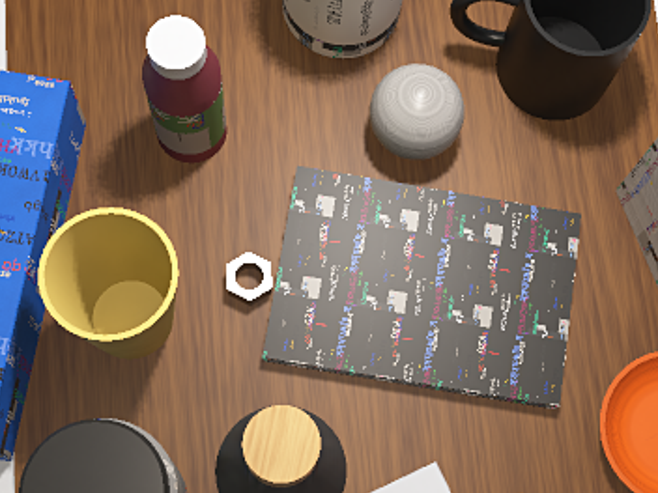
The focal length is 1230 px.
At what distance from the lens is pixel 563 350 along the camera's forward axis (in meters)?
0.71

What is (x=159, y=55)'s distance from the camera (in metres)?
0.64

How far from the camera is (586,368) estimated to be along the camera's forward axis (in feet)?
2.36

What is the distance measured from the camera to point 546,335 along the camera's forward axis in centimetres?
71.3

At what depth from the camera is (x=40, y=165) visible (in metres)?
0.68

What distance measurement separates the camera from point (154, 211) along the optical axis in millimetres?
738

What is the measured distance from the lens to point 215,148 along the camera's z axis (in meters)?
0.74

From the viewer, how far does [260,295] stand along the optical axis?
2.346 ft

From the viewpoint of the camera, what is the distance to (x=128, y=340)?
2.060 feet
